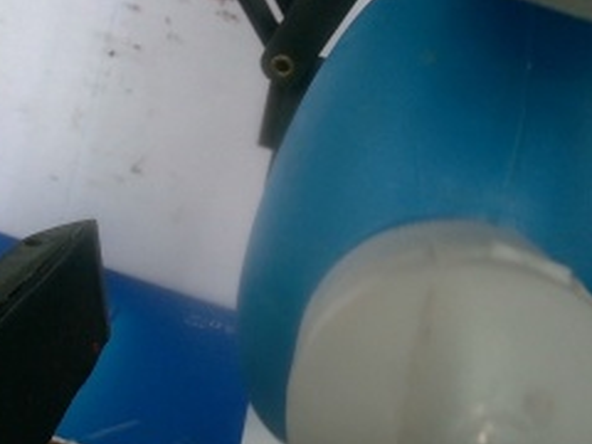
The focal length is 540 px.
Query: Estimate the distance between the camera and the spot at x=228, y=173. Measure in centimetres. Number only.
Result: 35.8
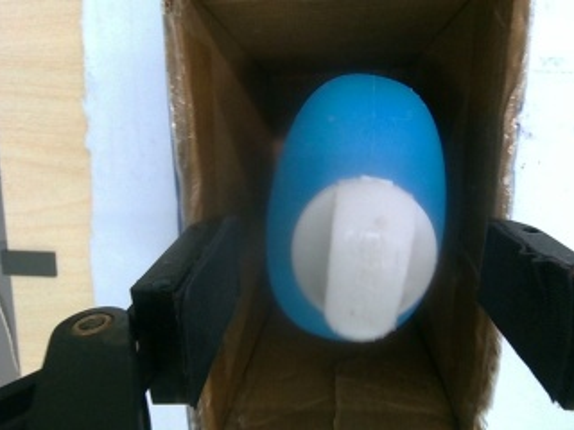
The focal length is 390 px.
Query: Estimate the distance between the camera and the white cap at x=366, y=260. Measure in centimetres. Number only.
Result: 7.9
